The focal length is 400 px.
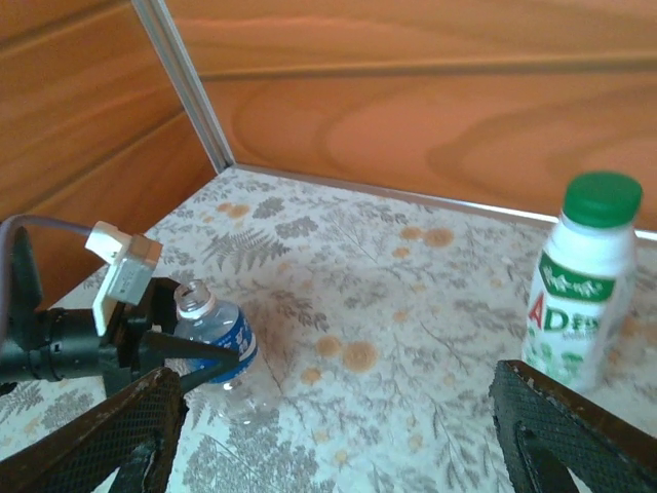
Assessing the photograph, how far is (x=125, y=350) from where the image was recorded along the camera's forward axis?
0.306 meters

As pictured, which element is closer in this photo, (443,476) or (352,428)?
(443,476)

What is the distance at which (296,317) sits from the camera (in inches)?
19.47

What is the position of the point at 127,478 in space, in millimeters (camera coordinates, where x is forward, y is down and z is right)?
(80, 46, -41)

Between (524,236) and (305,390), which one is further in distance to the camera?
(524,236)

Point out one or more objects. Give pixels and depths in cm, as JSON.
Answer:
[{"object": "white bottle", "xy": [580, 298], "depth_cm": 26.9}]

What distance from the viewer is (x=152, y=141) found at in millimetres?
783

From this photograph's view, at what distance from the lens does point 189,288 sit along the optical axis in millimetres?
346

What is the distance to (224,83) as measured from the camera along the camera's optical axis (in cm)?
76.0

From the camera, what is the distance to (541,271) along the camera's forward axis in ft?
0.945

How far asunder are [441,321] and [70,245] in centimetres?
64.8

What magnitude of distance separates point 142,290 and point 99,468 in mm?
257

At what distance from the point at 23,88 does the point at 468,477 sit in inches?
30.49

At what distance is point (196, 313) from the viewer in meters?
0.333

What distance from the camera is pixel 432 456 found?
33.9 centimetres

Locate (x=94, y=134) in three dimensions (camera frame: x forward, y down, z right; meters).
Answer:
(0.697, -0.205, -0.414)

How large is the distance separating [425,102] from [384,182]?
6.51 inches

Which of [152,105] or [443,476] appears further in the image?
[152,105]
